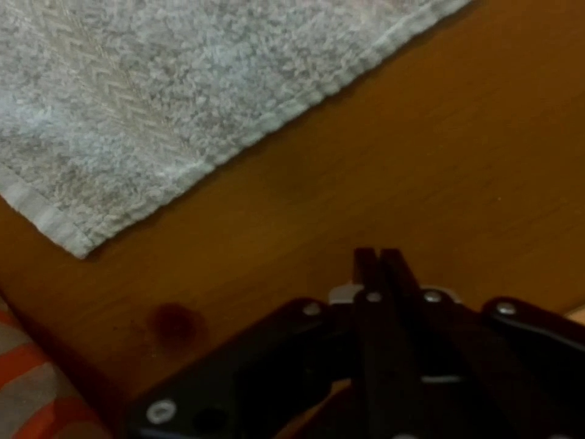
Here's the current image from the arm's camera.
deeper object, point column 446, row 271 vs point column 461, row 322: Point column 446, row 271.
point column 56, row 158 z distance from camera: 0.167 m.
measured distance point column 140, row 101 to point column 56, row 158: 0.038 m.
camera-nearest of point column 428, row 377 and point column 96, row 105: Point column 428, row 377.
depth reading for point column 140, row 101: 0.162 m.
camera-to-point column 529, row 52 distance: 0.160 m.
